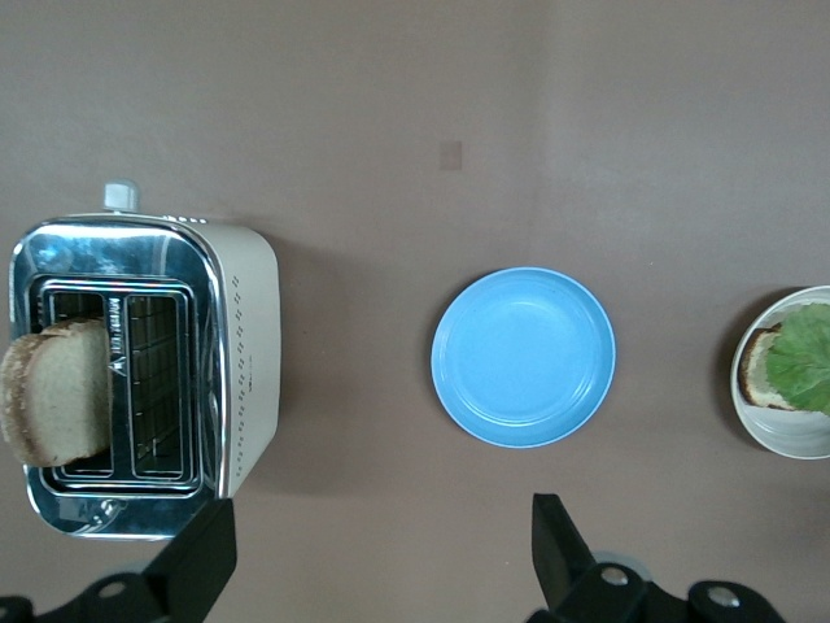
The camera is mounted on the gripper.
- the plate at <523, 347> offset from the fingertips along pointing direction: 38.7 centimeters
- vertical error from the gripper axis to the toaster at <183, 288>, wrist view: up: 6.5 centimeters
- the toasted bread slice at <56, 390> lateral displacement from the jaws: left: 23.8 centimeters
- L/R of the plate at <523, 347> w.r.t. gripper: right
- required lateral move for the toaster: left
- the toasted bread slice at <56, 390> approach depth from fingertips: 17.6 centimeters
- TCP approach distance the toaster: 19.8 centimeters
